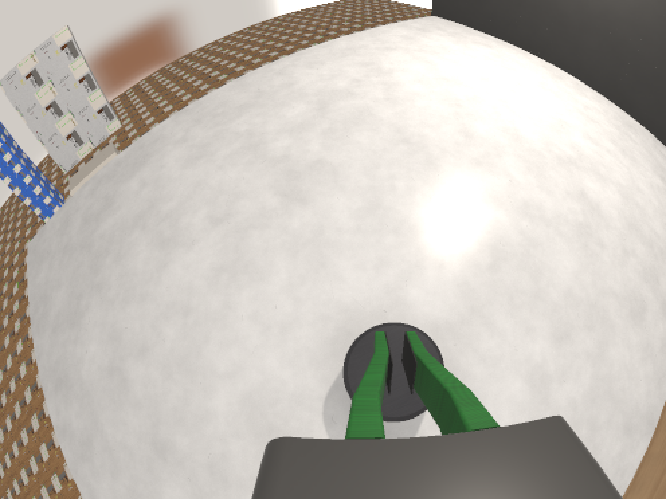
In the image from the wrist camera, what shift lines the gripper up on the can, in cm?
Answer:
right by 1.5 centimetres and down by 6.8 centimetres
Determine the lateral and vertical displacement of the end effector required to align it with the spot at pixel (360,110) in the gripper frame. (in cm)
Answer:
left by 0.6 centimetres and up by 21.7 centimetres
Is the spot at pixel (551,291) left or right of the robot hand?
Answer:
right
How much left-right adjustment before the fingers are lined up with the spot at pixel (194,282), in cm?
Answer:
left by 20.5 centimetres
How far forward must the end effector still travel before its fingertips draw even with the can, in cm?
Answer:
approx. 3.9 centimetres
